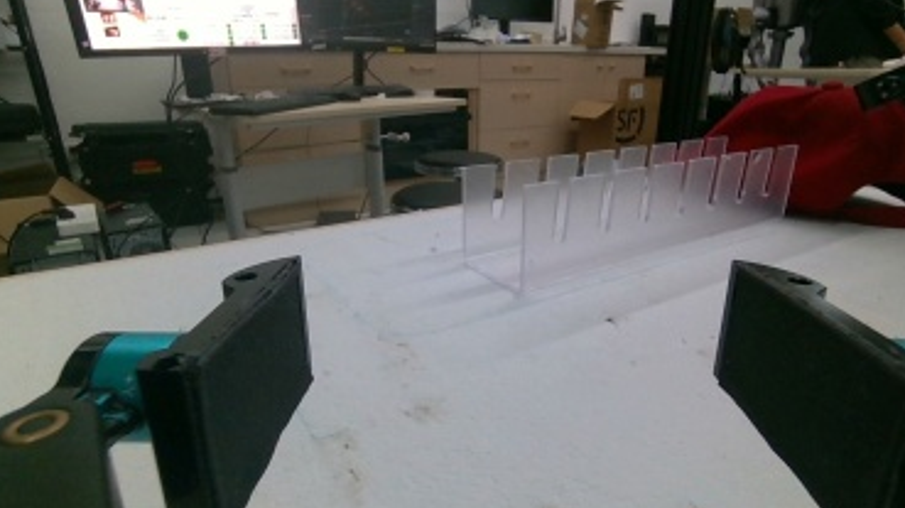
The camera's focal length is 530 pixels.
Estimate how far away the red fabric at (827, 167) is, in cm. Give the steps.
Actual size ~ 11.8 cm
Opposite edges: (821, 214), (840, 83)
Apparent size = sqrt((840 - 821)**2 + (214 - 83)**2) = 132 px
Depth = focal length * actual size / apparent size = 530 * 11.8 / 132 = 47.4 cm
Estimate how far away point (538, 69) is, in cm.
309.4
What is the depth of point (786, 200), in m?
0.46
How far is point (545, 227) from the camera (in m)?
0.32
